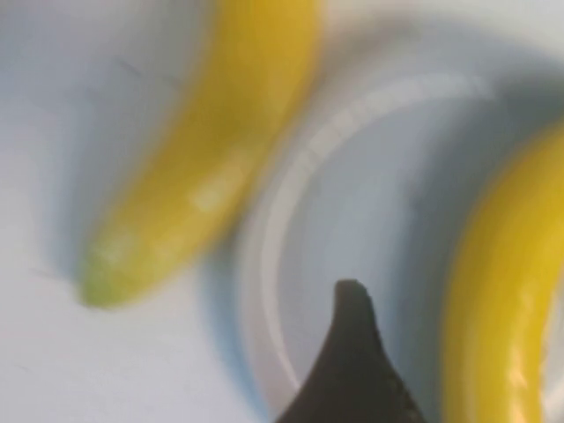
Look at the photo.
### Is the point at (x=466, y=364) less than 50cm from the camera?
yes

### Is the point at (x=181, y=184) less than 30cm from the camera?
yes

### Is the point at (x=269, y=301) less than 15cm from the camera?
no

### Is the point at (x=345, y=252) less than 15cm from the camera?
no

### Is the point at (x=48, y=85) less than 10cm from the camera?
no

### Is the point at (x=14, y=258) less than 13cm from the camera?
no

